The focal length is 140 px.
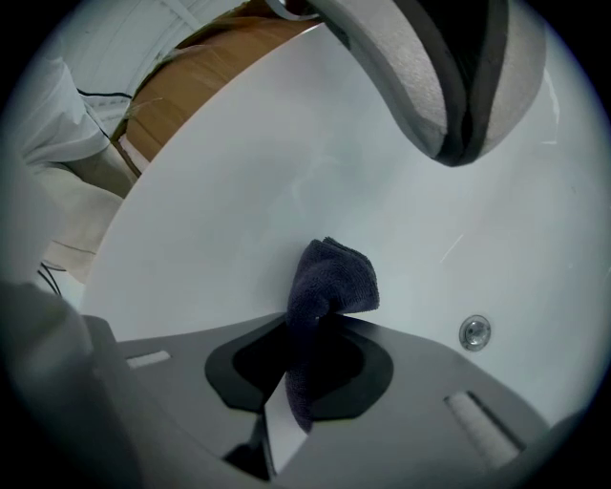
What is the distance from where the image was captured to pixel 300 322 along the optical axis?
0.262 feet

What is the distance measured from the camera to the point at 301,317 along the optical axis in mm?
80

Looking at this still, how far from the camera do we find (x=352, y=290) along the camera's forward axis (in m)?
0.085

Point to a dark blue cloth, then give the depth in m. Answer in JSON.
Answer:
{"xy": [334, 282], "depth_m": 0.085}

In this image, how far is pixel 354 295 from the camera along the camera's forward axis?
8.5 cm

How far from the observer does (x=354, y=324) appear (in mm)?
79

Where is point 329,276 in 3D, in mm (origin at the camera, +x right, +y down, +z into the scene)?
(16, 22, 85)

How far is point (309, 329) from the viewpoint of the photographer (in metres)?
0.079

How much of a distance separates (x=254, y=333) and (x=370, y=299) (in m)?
0.074

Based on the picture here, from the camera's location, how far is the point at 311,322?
7.9cm

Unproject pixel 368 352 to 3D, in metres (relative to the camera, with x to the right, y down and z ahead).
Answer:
(0.030, 0.052, 0.054)

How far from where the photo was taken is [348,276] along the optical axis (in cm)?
8.6
